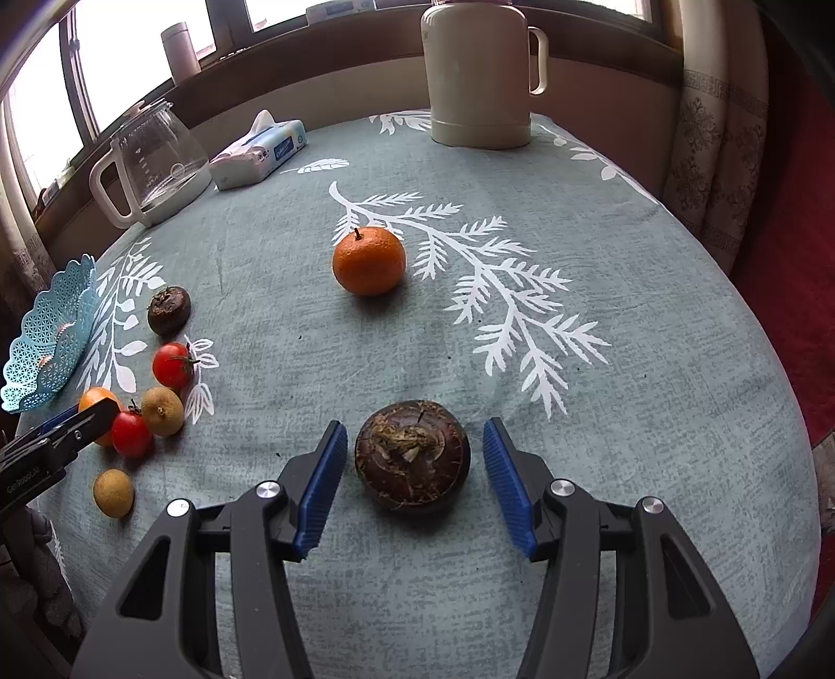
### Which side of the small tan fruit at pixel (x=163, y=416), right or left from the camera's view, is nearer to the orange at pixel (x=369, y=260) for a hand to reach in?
right

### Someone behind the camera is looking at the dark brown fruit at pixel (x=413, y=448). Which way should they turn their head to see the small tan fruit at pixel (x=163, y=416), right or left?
left

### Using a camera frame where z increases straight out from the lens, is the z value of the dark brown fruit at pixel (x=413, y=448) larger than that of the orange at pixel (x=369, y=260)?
no

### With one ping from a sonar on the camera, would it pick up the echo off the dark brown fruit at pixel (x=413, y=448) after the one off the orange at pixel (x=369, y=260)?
no

